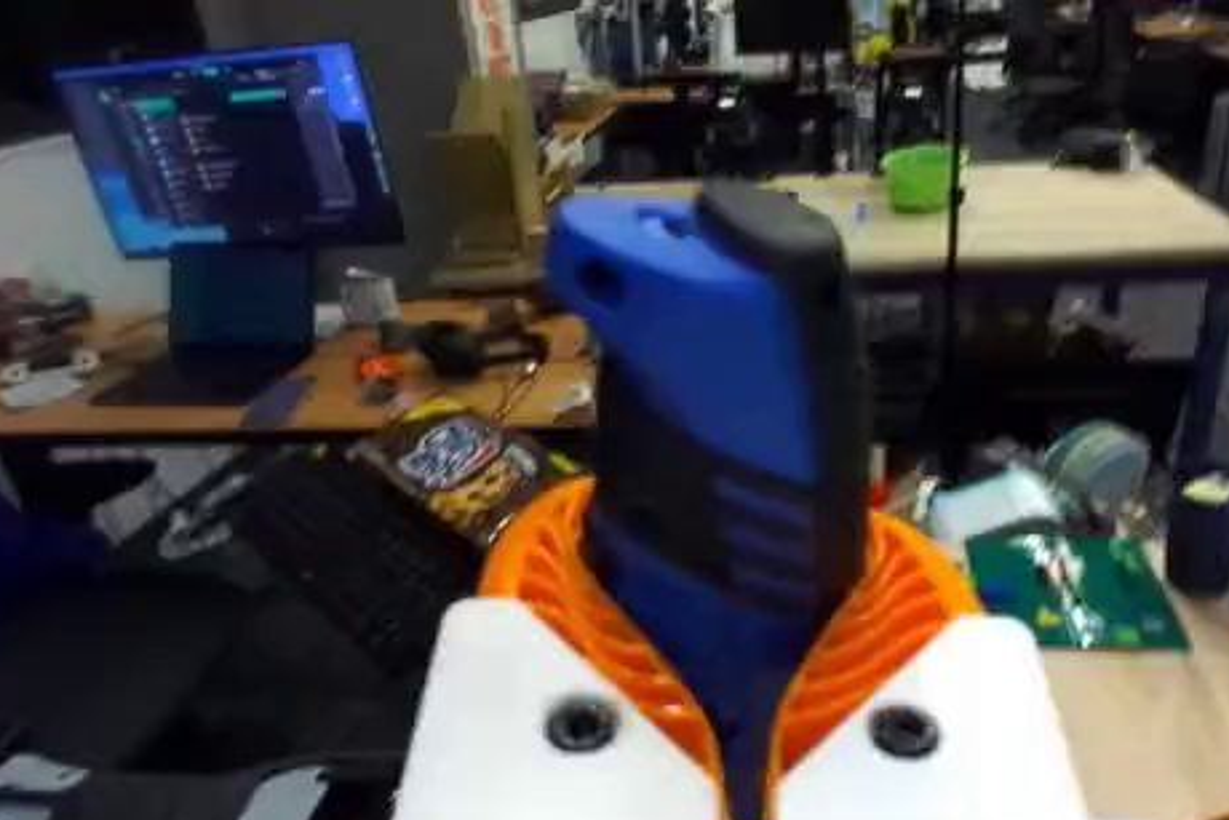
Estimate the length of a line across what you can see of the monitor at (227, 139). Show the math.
Actual size ≈ 35.4 cm
Edge pixels: (220, 54), (236, 243)
Size in the image = √((236 - 220)² + (243 - 54)²) = 190 px
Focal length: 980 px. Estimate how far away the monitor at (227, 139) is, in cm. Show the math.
Depth = focal length · actual size / size in the image = 980 · 35.4 / 190 = 182.6 cm
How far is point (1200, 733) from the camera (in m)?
0.699
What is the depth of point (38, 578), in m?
1.812
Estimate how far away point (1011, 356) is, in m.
2.458
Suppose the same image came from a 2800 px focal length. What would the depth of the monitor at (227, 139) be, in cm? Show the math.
Depth = focal length · actual size / size in the image = 2800 · 35.4 / 190 = 521.7 cm
